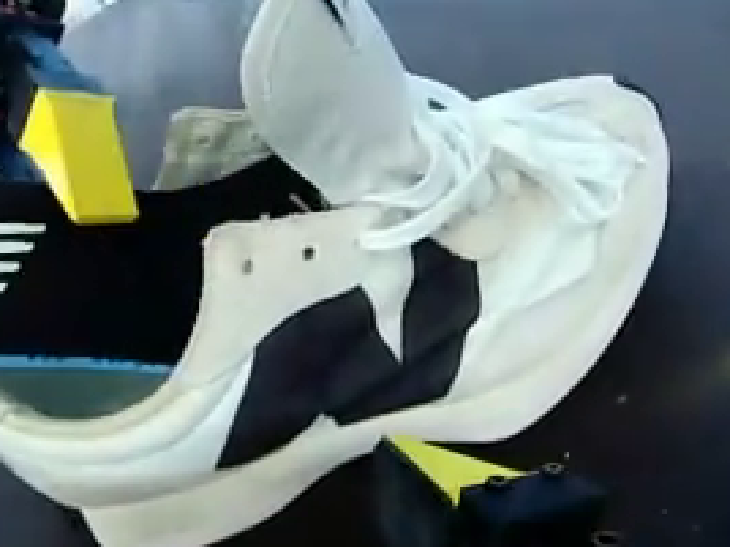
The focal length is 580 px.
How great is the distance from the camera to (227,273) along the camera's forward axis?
5.68 inches

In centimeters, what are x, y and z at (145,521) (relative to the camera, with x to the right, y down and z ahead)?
(-7.4, 9.3, 18.7)

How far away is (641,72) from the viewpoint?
29.9 cm

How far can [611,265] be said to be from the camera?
0.185 m

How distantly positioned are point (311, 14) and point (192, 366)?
91mm

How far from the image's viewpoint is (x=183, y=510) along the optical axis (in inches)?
7.29

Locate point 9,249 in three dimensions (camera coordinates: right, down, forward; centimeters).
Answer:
(-8.7, -0.5, 12.3)

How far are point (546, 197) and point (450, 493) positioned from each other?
0.117 metres

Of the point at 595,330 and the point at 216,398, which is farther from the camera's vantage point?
the point at 595,330

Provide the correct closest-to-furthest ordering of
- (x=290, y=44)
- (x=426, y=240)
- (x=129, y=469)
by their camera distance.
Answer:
1. (x=290, y=44)
2. (x=129, y=469)
3. (x=426, y=240)

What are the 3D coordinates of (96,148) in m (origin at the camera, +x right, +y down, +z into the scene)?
(-0.073, -0.035, 0.143)

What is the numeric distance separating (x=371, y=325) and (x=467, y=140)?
0.199 ft

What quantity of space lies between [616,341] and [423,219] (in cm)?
10.6

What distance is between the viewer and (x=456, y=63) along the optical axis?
14.27 inches

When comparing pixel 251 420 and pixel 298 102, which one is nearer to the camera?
pixel 298 102

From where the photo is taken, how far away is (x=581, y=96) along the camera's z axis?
0.204 m

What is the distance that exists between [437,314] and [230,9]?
20.72 inches

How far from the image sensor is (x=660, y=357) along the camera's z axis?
199mm

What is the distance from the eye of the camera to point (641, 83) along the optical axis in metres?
0.293

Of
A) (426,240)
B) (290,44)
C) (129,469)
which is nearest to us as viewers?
(290,44)

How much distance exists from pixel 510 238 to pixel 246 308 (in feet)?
0.277

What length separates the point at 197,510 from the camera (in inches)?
7.30

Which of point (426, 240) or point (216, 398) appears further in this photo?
point (426, 240)
